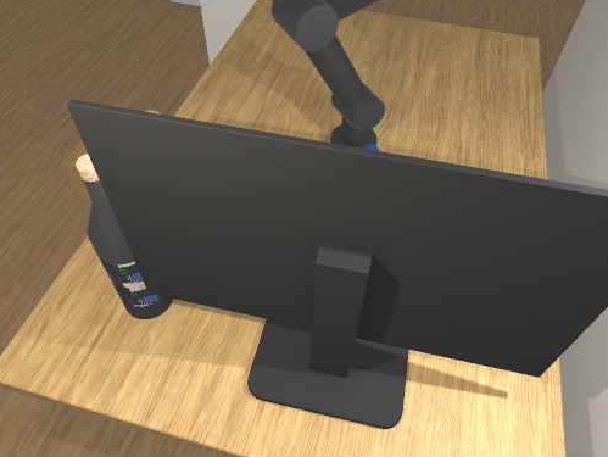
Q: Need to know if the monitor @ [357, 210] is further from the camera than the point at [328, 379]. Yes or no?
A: No
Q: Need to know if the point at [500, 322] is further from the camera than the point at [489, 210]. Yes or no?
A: Yes
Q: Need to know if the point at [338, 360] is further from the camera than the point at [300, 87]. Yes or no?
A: No
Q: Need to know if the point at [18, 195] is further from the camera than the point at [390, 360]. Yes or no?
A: Yes
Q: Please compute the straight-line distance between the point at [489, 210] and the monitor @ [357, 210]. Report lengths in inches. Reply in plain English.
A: I get 4.6 inches.
